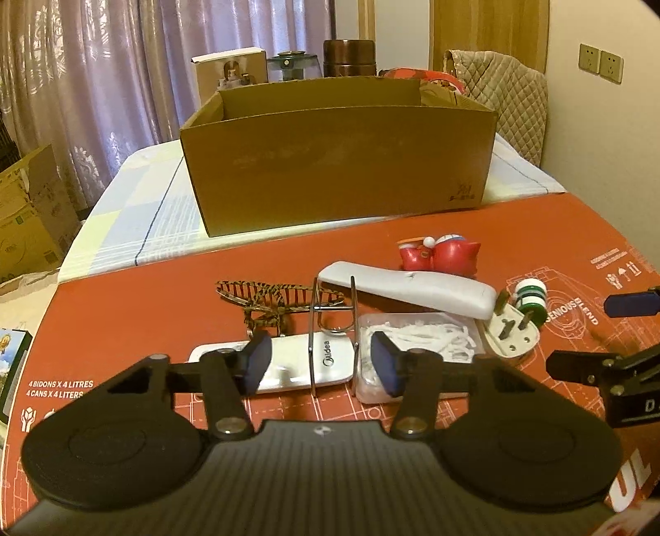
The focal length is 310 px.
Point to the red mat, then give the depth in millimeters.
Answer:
[124, 297], 260 millimeters

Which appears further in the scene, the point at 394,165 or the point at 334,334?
the point at 394,165

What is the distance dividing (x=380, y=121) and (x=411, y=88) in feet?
0.780

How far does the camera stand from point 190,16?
0.942m

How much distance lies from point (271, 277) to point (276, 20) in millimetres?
1344

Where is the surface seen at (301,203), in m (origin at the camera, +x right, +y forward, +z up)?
(-0.022, 0.314, 0.061)

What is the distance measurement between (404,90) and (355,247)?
305mm

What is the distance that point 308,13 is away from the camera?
108.4cm

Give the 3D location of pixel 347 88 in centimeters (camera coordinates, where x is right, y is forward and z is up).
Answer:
(3.9, 42.1, 26.7)

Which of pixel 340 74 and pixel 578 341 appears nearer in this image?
pixel 578 341

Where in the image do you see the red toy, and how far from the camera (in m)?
(441, 254), 0.235 m

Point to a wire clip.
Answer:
[332,313]

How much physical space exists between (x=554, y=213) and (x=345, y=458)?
45.1cm

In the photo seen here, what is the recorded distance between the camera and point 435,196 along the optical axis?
0.330 meters

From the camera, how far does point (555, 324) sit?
0.695ft

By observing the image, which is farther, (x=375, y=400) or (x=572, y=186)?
(x=572, y=186)

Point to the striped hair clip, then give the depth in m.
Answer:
(272, 297), 0.244 m

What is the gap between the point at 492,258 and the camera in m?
0.282

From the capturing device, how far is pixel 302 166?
0.936 feet

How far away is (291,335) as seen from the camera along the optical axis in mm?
228

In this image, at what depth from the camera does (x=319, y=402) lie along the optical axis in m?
0.185
